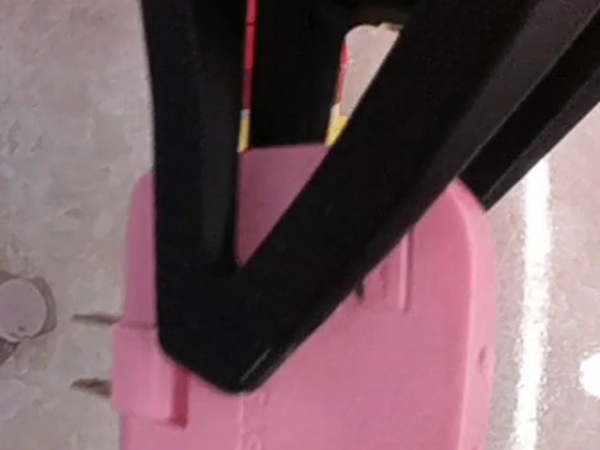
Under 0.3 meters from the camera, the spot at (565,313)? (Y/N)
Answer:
N
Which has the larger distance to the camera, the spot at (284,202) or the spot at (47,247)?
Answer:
the spot at (47,247)
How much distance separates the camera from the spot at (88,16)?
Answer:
about 0.400 meters
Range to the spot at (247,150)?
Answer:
about 0.080 meters
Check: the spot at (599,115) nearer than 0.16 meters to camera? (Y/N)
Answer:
N
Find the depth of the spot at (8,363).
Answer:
about 0.364 meters
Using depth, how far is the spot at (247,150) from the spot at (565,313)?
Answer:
about 0.330 meters
